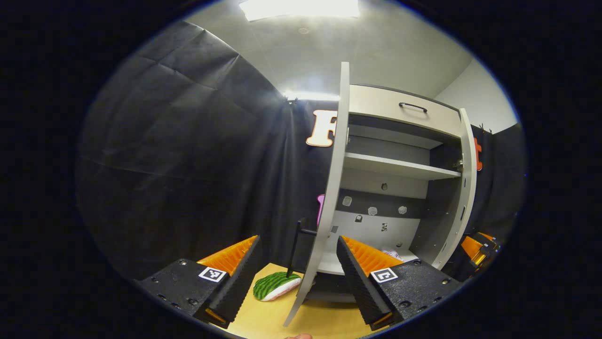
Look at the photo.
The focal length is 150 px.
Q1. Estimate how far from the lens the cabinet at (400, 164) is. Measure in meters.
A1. Approx. 0.411 m.

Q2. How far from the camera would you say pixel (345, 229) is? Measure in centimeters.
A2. Approx. 65.0 cm.

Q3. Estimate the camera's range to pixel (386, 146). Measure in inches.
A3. Approx. 25.5 in.

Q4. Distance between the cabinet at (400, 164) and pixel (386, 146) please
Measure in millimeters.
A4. Approx. 280 mm.

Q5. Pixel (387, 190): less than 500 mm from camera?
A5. No.

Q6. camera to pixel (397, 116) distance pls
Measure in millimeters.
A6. Approx. 407 mm.

